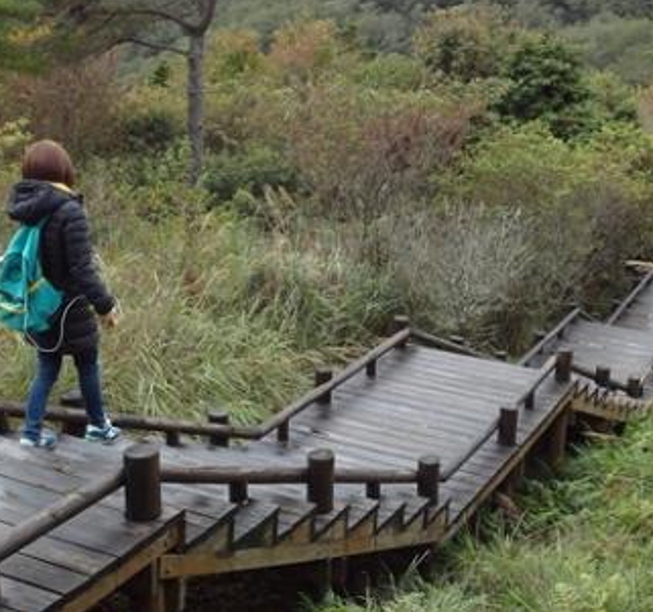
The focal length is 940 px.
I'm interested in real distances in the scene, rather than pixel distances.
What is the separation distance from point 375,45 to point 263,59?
26.8 meters

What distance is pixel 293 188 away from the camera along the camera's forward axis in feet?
47.1

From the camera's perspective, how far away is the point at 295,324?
9533 millimetres

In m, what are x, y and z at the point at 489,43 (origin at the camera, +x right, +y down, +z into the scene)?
(3.37, -5.44, 19.02)

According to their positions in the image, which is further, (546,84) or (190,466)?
(546,84)

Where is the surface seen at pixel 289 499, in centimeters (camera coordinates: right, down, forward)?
(-20, 111, 549)

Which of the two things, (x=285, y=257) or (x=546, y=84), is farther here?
(x=546, y=84)

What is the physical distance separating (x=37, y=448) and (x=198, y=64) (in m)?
12.7

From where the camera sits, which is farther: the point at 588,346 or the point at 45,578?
the point at 588,346

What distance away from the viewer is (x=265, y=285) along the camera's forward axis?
9617mm

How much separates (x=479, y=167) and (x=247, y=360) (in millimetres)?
6596

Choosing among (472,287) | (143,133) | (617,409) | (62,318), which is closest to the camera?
(62,318)

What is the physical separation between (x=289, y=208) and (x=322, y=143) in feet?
3.81

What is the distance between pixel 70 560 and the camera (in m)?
3.87

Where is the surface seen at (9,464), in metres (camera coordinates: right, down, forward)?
(-1.52, 0.76, 4.72)

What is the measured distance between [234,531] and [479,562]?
5.75 feet

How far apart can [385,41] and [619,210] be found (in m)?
38.2

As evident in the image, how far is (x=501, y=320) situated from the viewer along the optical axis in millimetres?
12165

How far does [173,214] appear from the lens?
39.7 feet

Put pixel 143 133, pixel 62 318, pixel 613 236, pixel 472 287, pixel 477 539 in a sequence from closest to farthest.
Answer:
pixel 62 318 < pixel 477 539 < pixel 472 287 < pixel 613 236 < pixel 143 133

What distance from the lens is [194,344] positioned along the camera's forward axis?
7.95 metres

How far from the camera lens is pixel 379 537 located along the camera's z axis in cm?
552

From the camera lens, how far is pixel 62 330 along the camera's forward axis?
4588mm
